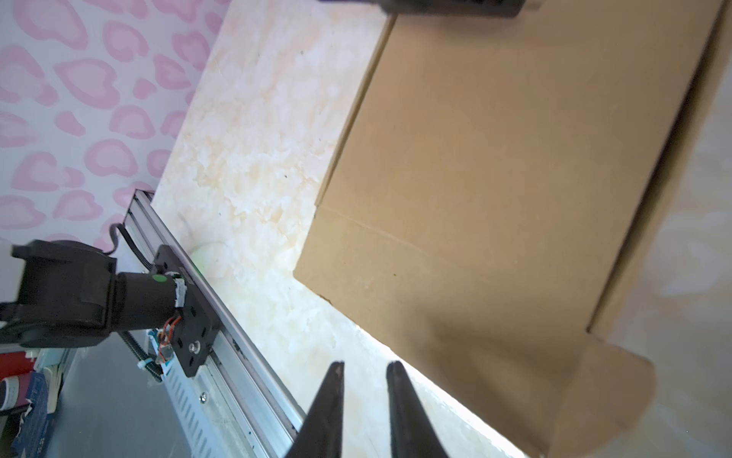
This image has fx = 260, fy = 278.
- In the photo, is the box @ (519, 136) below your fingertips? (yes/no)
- No.
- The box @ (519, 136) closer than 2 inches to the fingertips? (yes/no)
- No.
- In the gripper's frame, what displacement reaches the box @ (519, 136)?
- Right: 2.8 inches, up: 2.8 inches and forward: 2.3 inches.
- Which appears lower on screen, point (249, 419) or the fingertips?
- Point (249, 419).
